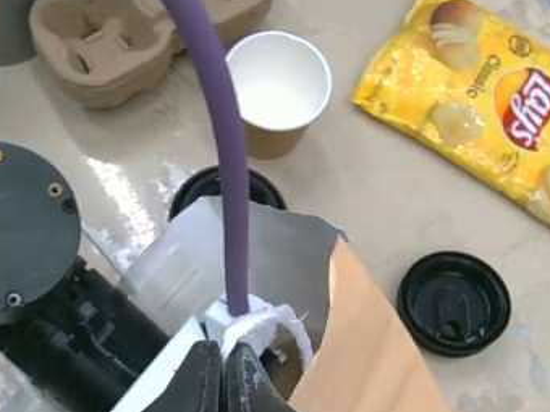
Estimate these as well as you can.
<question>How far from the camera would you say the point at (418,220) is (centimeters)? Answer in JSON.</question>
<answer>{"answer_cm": 59.0}</answer>
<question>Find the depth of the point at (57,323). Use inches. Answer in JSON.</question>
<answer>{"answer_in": 10.1}</answer>
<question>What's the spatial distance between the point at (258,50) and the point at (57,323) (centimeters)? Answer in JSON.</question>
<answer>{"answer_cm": 33.4}</answer>
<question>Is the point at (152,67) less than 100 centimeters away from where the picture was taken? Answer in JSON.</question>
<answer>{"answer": true}</answer>
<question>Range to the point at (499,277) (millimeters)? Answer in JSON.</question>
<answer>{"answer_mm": 540}</answer>
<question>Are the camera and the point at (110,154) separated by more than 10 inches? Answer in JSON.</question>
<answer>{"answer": true}</answer>
